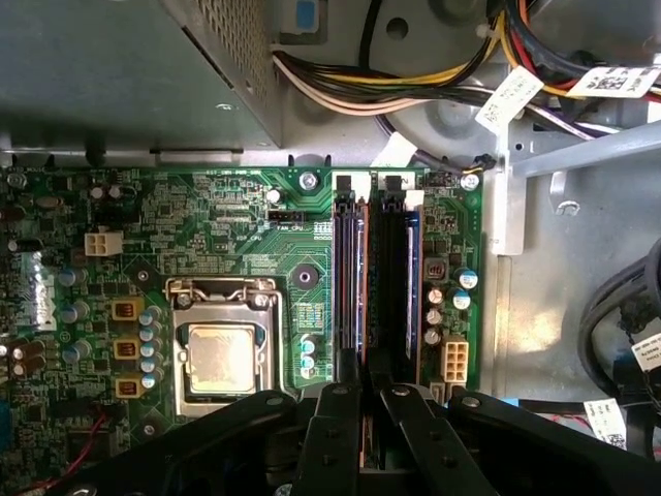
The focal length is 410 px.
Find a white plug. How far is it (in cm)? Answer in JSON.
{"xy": [451, 362], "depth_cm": 17.9}
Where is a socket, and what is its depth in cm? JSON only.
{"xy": [219, 358], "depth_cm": 18.7}
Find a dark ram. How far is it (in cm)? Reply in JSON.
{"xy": [386, 290], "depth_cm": 16.7}
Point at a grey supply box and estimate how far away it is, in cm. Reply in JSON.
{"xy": [124, 62], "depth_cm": 8.2}
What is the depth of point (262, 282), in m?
0.187
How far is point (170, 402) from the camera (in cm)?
19.3
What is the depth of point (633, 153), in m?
0.111
